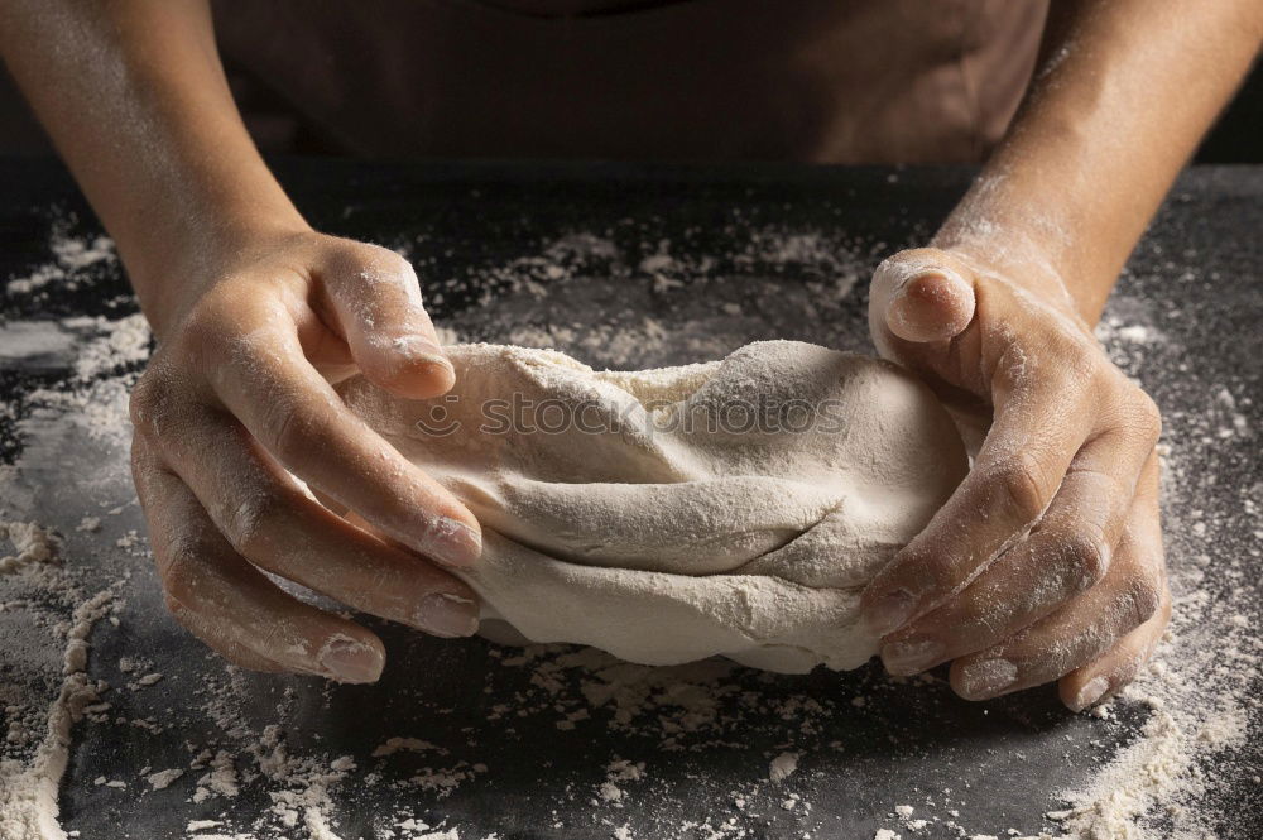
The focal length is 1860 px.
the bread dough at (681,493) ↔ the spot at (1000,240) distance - 18.0 cm
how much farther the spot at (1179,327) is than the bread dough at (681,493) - 22.9 cm
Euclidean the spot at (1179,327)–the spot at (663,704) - 34.6 cm
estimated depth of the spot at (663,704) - 63.0 cm
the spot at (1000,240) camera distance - 70.6 cm
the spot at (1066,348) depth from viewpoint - 63.4 cm
